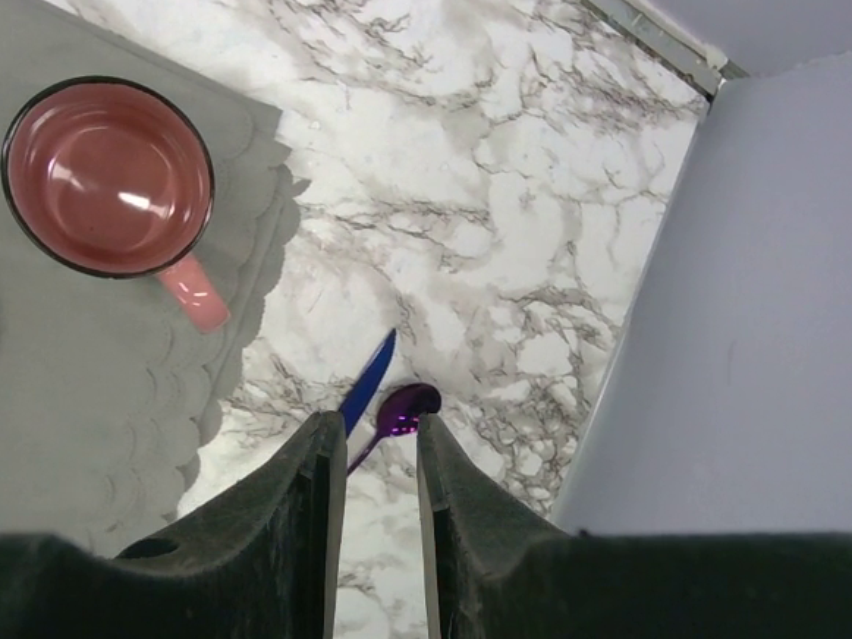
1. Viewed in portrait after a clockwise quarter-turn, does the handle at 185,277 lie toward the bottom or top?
top
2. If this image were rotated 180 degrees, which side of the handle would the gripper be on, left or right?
left
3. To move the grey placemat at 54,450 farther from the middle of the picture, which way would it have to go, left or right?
left
